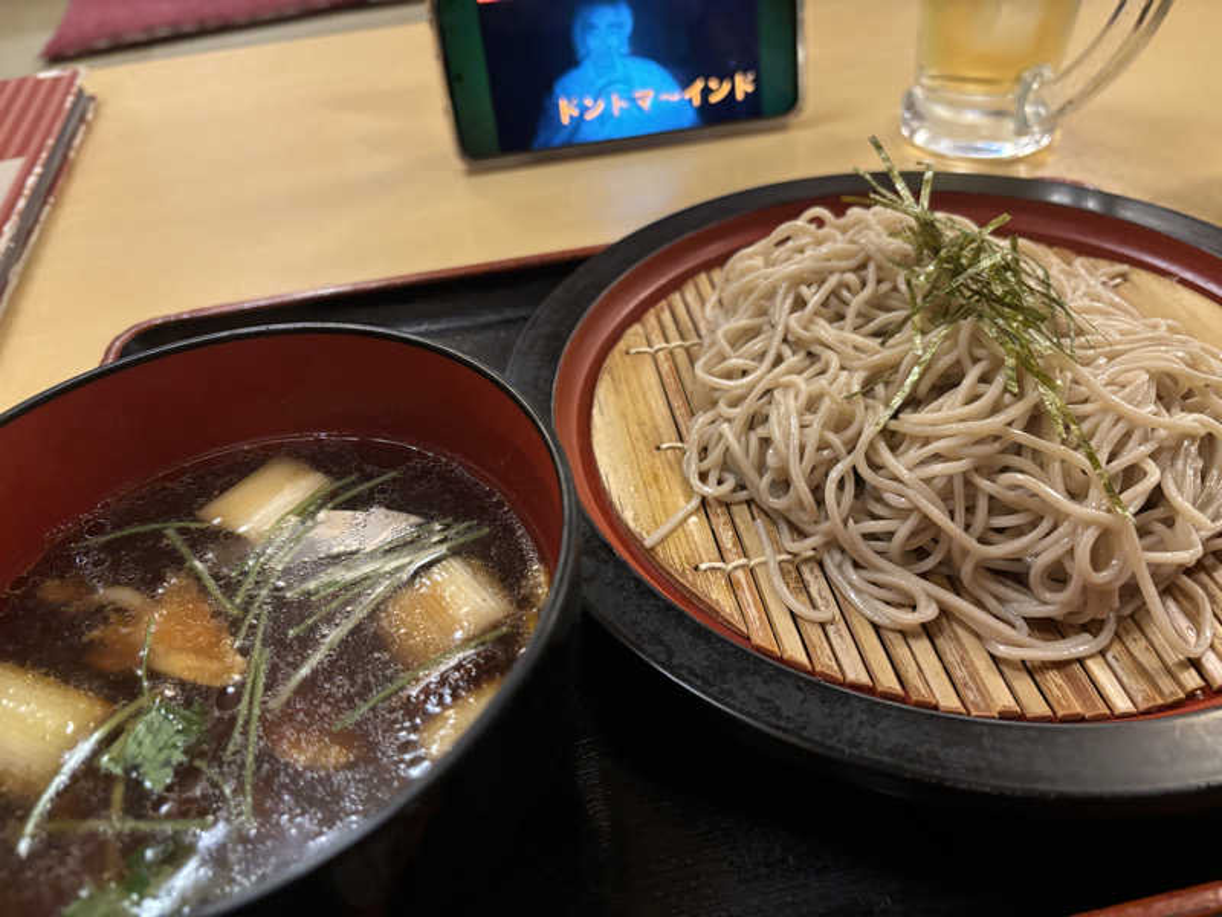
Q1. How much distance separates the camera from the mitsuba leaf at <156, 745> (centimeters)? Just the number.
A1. 27.8

